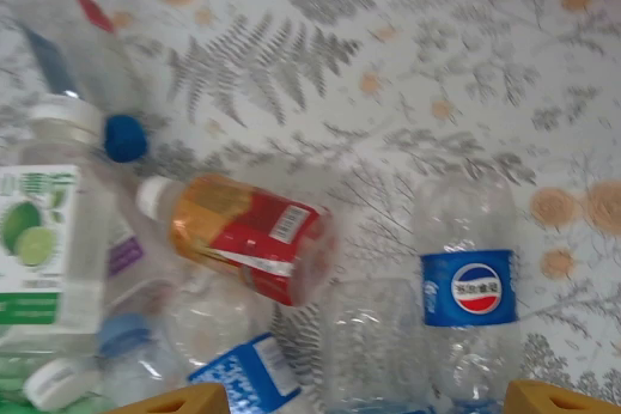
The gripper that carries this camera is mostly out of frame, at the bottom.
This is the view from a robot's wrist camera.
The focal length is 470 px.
Right now, the Pepsi-labelled bottle near column 467, row 271 is 6.8 inches from the gripper tips.
